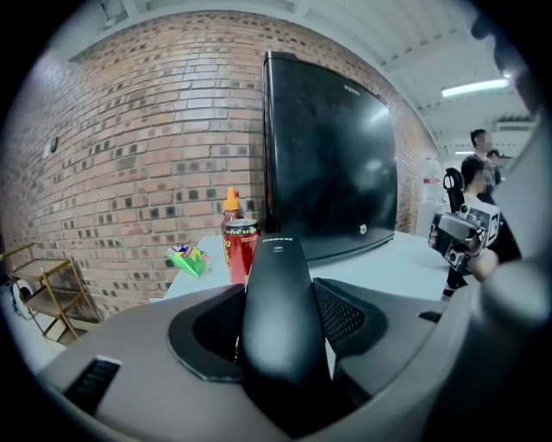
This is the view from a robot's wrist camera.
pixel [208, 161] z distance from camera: 50 cm
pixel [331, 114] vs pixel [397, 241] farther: pixel [397, 241]
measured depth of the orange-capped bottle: 27 cm
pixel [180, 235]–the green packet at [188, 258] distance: 35 cm
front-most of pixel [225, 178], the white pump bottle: no white pump bottle visible
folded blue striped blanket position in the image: not in the image
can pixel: [241, 251]
